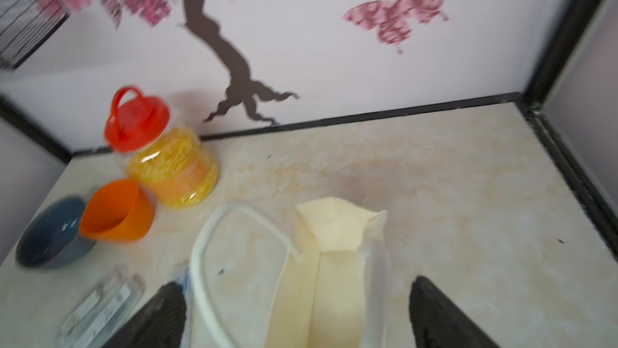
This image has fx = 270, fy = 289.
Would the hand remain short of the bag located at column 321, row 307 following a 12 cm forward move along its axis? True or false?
True.
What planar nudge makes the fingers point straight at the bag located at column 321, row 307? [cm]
3.4 right; 29.7 down
